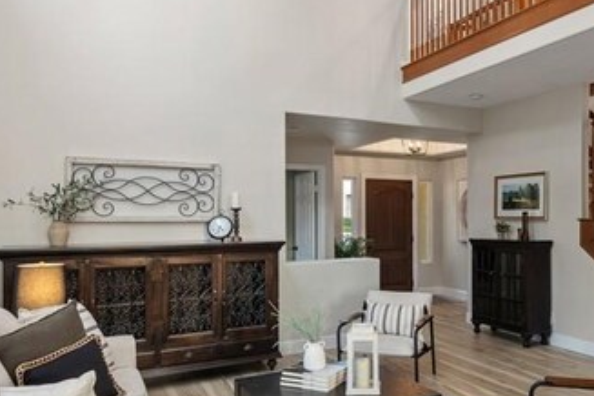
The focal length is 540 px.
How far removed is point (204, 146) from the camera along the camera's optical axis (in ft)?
16.8

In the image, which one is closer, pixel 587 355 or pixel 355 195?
pixel 587 355

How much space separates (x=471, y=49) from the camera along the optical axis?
4693 millimetres

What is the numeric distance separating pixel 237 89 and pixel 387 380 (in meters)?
3.21

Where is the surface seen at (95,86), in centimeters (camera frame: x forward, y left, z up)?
(486, 160, 91)

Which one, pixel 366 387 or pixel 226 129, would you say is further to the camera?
pixel 226 129

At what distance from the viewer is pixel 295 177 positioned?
27.0 feet

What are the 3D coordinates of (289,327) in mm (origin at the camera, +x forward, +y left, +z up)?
(5393, 43, -1303)

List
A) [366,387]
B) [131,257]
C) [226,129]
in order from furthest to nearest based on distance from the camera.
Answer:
[226,129] > [131,257] > [366,387]

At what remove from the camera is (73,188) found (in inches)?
185

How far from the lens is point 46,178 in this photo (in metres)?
4.69

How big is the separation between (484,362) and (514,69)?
271 cm

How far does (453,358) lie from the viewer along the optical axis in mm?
4935

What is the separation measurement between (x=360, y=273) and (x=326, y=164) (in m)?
2.41

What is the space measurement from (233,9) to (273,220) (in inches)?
78.8

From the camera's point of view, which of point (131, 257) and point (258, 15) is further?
point (258, 15)

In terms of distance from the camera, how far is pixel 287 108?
5.40 meters

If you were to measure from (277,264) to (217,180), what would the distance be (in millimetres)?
964

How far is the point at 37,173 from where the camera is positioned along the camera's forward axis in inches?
184

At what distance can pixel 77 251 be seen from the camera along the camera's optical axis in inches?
168

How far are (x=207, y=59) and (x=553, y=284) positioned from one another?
4.11 m

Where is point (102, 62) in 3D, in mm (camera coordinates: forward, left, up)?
(4880, 1552, 1109)

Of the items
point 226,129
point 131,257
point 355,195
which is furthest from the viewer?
point 355,195
